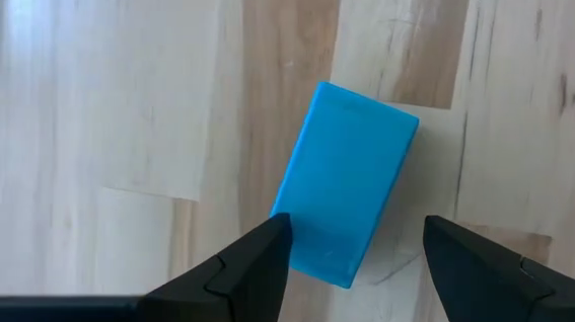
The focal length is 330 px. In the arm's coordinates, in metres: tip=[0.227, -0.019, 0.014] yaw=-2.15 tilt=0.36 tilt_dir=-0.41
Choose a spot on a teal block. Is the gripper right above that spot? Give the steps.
Teal block: pixel (345, 184)
Where the gripper would land: (356, 235)
Error right in the picture ≈ -0.004 m
Error up in the picture ≈ 0.017 m
Picture right, in the arm's axes = (cos(yaw), sin(yaw)) = (cos(-2.15), sin(-2.15)) = (-0.547, -0.837)
Picture up, in the arm's axes = (-sin(yaw), cos(yaw)) = (0.837, -0.547)
Move = error right × picture right + error up × picture up = -0.004 × (-0.547, -0.837) + 0.017 × (0.837, -0.547) = (0.016, -0.006) m
Goal = tip + move = (0.227, -0.019) + (0.016, -0.006) = (0.243, -0.025) m
Distance to move = √(0.016² + (-0.006)²) = 0.017 m
Lined up (within 0.02 m)? 0.017 < 0.02, so yes
